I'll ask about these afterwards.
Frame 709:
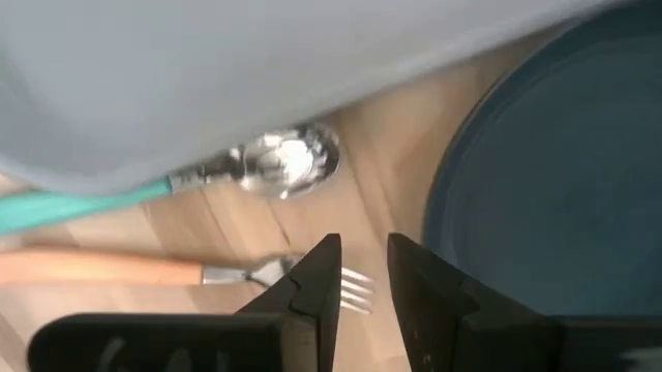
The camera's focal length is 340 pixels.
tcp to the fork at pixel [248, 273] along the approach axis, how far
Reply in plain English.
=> The fingertips would draw even with the fork at pixel [248, 273] after a forward move of 6.4 cm.
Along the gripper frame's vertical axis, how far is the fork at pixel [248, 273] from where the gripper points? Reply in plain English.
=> In the wrist camera image, the vertical offset of the fork at pixel [248, 273] from the gripper's pointing line is 5.6 cm down.
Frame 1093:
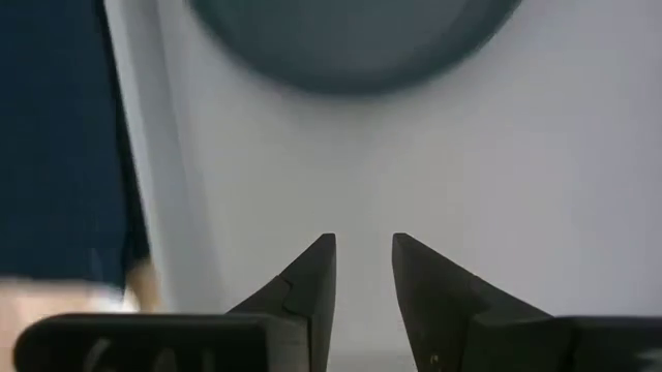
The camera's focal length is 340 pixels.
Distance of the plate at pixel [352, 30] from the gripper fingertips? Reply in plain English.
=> The Euclidean distance from the gripper fingertips to the plate at pixel [352, 30] is 13.9 cm.
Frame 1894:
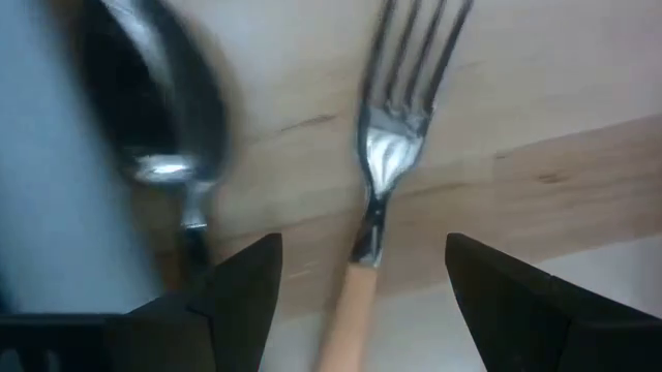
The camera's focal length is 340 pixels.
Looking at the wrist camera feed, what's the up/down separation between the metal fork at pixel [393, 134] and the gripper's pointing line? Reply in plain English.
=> In the eye-in-hand camera, the up/down gap between the gripper's aim and the metal fork at pixel [393, 134] is 3.3 cm up.
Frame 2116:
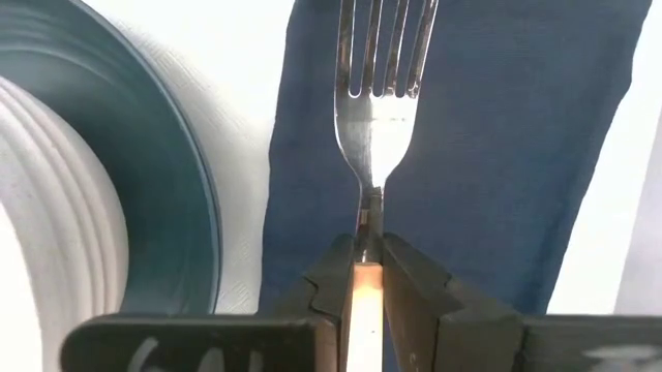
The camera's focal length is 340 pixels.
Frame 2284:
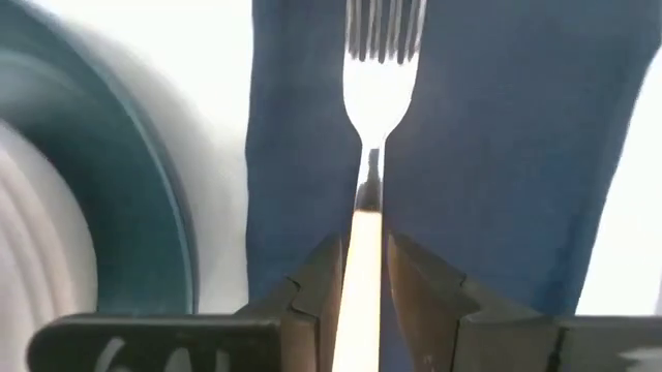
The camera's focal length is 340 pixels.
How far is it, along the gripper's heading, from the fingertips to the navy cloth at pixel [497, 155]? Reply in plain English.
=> The approach depth from the fingertips to the navy cloth at pixel [497, 155] is about 1.5 cm.
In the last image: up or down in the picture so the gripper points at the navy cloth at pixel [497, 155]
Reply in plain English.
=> For pointing at the navy cloth at pixel [497, 155], the required shift in the wrist image is up.
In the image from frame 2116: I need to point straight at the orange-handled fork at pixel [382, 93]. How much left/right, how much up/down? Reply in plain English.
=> In its own frame, the gripper should go toward the orange-handled fork at pixel [382, 93] by 0.5 cm right and 4.6 cm up.
